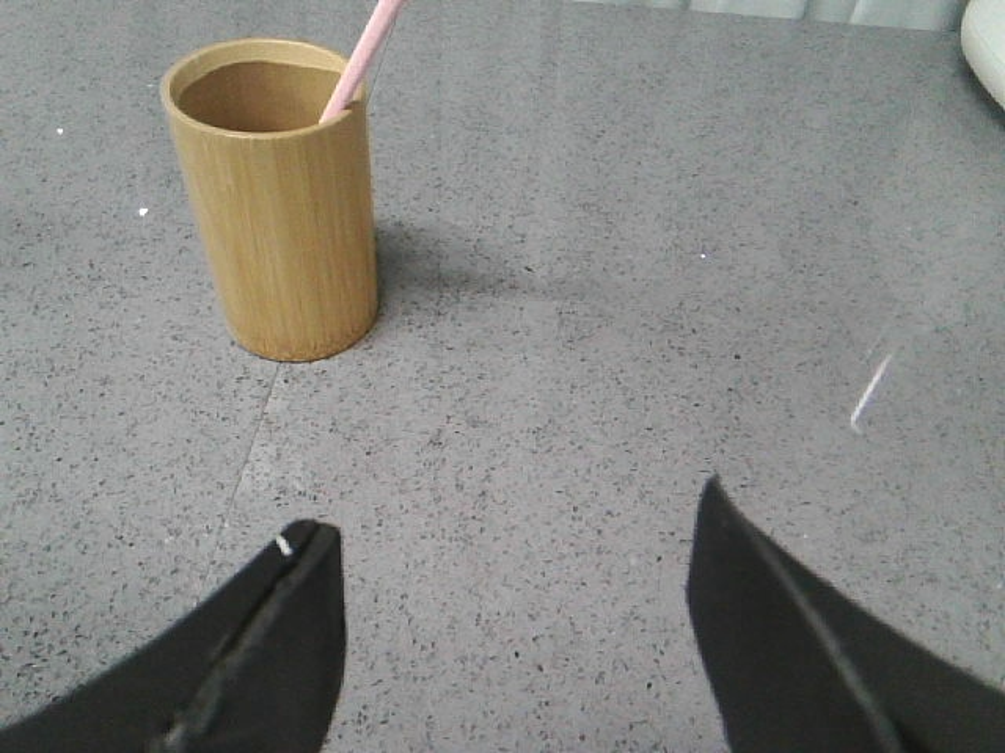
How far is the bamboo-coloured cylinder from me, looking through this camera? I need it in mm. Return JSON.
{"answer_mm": 312}
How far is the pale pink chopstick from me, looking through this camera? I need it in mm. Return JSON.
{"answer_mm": 285}
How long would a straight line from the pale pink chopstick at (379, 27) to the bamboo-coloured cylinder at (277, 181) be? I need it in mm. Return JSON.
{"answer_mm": 73}
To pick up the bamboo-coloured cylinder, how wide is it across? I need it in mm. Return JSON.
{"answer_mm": 78}
